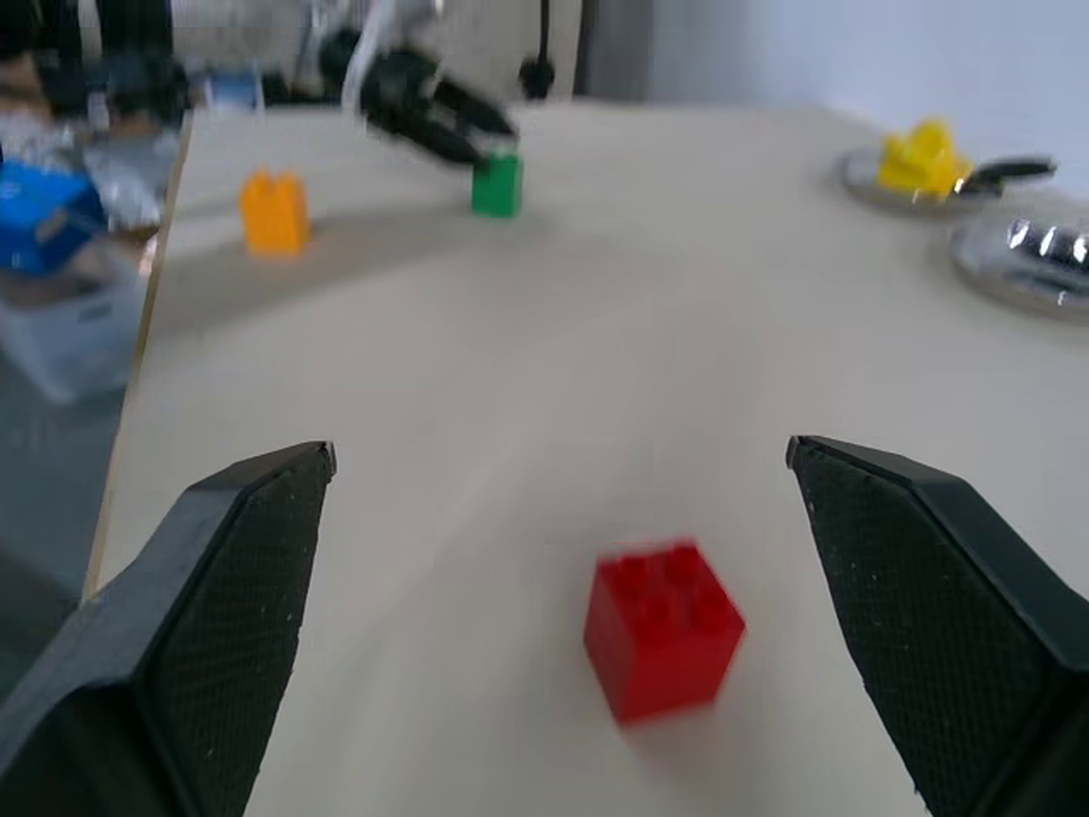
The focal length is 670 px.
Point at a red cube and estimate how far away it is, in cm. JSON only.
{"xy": [664, 622], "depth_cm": 17.3}
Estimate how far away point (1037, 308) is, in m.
0.42
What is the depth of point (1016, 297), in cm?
42.5
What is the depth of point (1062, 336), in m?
0.39
